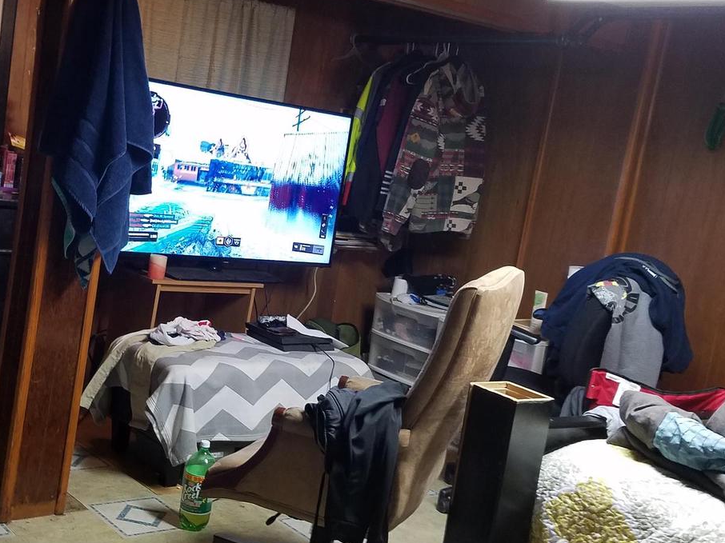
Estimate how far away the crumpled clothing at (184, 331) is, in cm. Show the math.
Opposite edges: (148, 334), (219, 334)
Actual span: about 31.4 cm
Span in the image = 219 - 148 = 71 px
Focal length: about 920 px
Distance = focal length * actual span / span in the image = 920 * 31.4 / 71 = 406.9 cm
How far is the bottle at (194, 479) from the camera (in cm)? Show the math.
Opposite edges: (202, 440), (193, 532)
Actual span: about 33.3 cm
Span in the image = sqrt((202 - 193)^2 + (532 - 440)^2) = 92 px
Distance = focal length * actual span / span in the image = 920 * 33.3 / 92 = 333.0 cm
